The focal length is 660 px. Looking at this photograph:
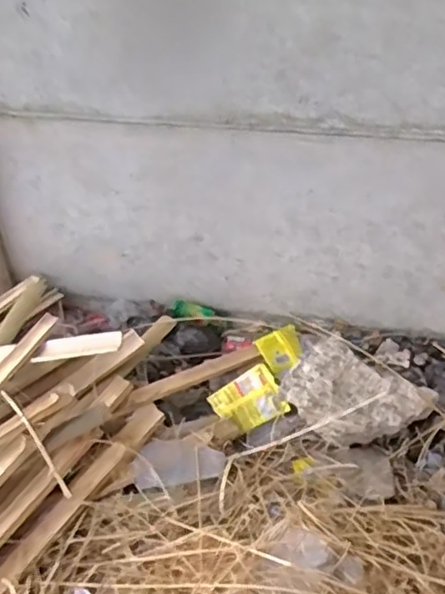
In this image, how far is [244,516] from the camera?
0.931 metres

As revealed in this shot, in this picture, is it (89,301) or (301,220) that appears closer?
(301,220)

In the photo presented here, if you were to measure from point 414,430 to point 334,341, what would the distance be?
199 mm

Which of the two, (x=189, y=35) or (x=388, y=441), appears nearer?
(x=189, y=35)

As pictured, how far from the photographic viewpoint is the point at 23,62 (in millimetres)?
1060

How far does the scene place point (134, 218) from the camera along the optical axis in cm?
122.2

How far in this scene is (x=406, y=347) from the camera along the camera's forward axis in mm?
1211

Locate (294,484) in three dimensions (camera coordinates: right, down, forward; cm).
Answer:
(11.8, 30.8, 106.7)

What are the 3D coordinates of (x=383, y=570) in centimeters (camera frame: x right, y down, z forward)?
(21.1, 35.8, 84.2)

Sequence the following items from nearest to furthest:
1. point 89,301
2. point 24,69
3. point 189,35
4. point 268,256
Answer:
point 189,35, point 24,69, point 268,256, point 89,301

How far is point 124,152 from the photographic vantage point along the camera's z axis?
1.140 meters

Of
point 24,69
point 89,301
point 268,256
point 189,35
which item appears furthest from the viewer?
point 89,301

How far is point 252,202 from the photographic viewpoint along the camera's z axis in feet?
3.665

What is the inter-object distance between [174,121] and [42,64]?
0.720 ft

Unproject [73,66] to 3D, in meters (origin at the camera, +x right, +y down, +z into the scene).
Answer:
(-0.229, -0.354, 1.043)

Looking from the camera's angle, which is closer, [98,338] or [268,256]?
[98,338]

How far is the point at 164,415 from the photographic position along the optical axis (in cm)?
111.0

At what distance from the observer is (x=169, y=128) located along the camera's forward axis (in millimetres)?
1090

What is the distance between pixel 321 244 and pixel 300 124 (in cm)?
22.5

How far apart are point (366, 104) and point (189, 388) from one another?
0.559m

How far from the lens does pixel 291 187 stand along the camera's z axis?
1.084m

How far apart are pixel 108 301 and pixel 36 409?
0.375 m

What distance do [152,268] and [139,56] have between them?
1.324ft
